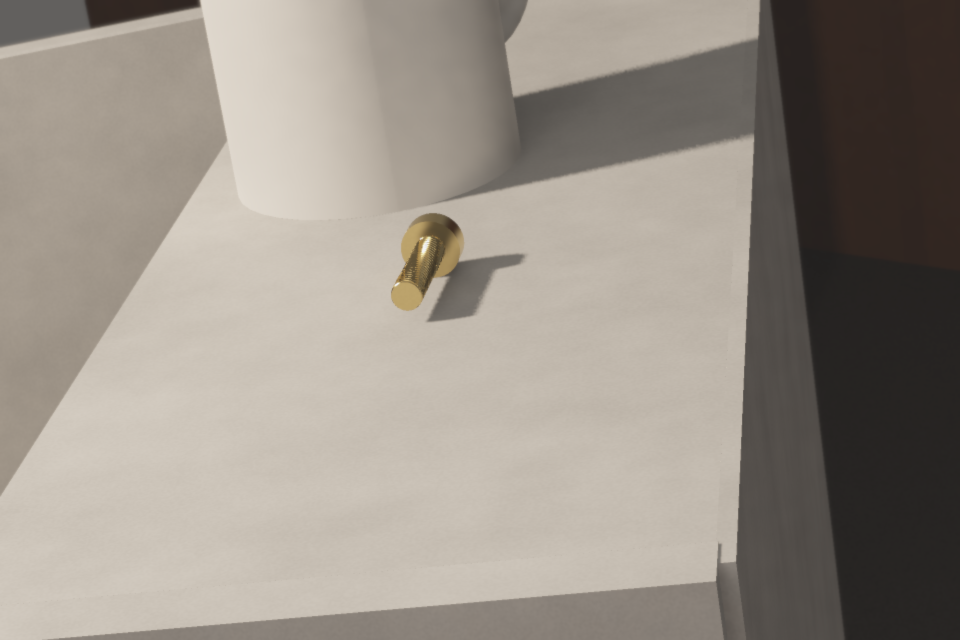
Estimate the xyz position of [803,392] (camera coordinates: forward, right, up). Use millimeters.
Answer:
(910, 110, -25)

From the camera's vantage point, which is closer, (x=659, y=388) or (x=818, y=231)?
(x=659, y=388)

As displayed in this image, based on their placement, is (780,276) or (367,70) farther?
(780,276)

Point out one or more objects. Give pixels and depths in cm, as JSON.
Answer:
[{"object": "bolt", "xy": [426, 257], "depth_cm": 66.0}]

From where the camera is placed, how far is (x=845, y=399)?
425.7 centimetres

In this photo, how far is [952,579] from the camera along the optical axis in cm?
363.4

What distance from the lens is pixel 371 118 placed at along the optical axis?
2.371ft

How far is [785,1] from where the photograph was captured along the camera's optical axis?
4.76m

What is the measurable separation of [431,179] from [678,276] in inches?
4.15

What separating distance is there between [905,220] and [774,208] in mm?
3977

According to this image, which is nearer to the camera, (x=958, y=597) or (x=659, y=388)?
(x=659, y=388)

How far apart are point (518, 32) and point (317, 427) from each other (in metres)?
0.32

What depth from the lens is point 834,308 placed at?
4.63 meters

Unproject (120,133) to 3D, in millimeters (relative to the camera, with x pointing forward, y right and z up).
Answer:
(992, -133, 69)

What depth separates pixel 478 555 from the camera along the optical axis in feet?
1.72

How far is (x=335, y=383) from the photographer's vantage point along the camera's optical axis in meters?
0.62

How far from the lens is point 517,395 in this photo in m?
0.60

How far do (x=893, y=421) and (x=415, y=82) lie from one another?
11.472ft
